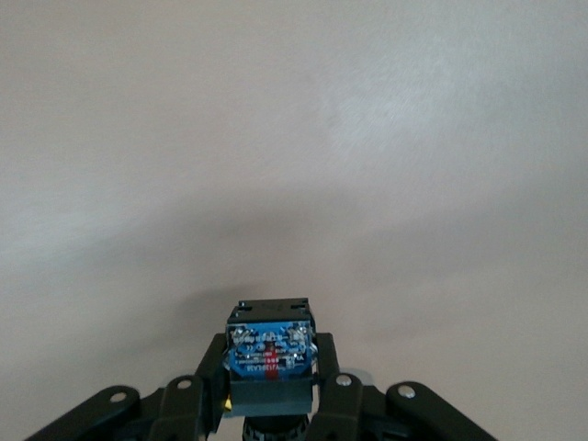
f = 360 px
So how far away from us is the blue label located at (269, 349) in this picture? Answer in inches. roughly 5.0 in
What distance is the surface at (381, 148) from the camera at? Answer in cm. roughly 23.5 cm
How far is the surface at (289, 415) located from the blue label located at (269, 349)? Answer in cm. roughly 3.0 cm
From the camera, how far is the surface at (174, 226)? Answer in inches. roughly 9.7 in
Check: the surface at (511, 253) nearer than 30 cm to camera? yes
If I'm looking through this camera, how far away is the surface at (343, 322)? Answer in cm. roughly 25.3 cm
